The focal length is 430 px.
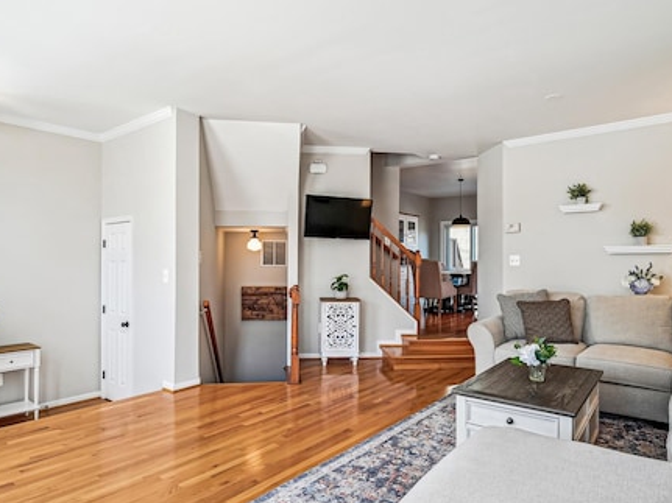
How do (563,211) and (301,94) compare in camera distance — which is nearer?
(301,94)

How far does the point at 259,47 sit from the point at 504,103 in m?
2.38

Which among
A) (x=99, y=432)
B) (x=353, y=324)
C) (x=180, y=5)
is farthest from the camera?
(x=353, y=324)

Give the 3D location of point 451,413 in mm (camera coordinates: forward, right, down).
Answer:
(3644, 985, 1395)

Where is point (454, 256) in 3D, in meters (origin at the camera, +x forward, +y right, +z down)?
(10.51, 2.87, 0.13)

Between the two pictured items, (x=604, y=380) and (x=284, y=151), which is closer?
(x=604, y=380)

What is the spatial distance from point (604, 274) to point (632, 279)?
32 centimetres

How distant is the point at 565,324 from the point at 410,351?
187 cm

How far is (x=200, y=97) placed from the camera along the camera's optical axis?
403 cm

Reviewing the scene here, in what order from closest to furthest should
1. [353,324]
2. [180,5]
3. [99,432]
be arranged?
[180,5], [99,432], [353,324]

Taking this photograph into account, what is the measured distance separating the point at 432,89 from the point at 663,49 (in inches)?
63.6

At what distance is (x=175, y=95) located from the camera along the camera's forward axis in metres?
4.01

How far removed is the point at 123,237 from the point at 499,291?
15.1 ft

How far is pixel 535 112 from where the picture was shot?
440 centimetres

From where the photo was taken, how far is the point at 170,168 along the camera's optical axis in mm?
4428

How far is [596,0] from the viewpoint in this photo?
2.53m

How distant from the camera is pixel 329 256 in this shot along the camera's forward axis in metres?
5.87

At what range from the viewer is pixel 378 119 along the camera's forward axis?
463cm

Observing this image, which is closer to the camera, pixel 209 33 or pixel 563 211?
pixel 209 33

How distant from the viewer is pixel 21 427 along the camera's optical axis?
10.5 ft

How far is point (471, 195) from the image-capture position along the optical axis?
9961mm

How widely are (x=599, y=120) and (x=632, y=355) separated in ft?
8.21

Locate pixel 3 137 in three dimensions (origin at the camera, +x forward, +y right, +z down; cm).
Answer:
(456, -354, -120)
